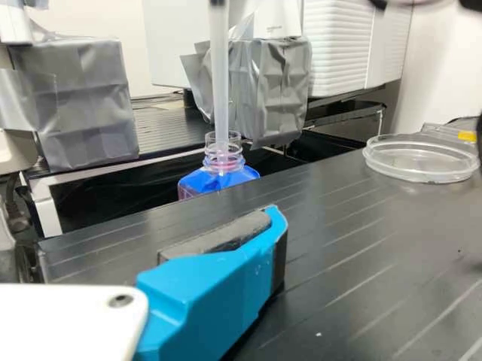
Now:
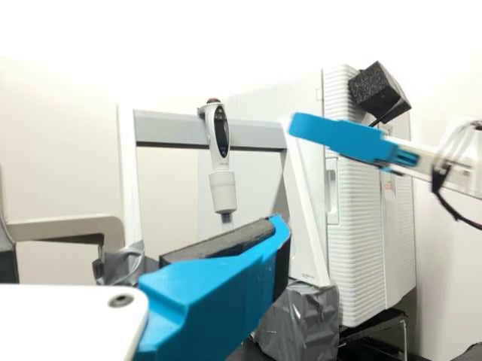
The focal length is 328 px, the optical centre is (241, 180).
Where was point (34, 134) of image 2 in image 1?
out of view
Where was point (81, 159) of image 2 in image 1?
out of view
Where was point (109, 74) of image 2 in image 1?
out of view
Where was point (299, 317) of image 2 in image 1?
[258, 73]
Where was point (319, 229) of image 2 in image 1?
out of view
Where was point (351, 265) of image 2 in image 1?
[331, 17]
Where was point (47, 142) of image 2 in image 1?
out of view
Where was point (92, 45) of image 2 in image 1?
out of view
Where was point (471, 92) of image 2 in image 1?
out of view
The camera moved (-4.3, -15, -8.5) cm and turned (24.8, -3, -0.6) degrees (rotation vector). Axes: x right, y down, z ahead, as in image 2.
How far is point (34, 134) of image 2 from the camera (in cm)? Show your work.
Same point in image 1: out of view, so can't triangulate
Depth ≈ 98.6 cm
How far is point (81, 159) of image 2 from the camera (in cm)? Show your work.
Same point in image 1: out of view, so can't triangulate
Depth ≈ 103.3 cm
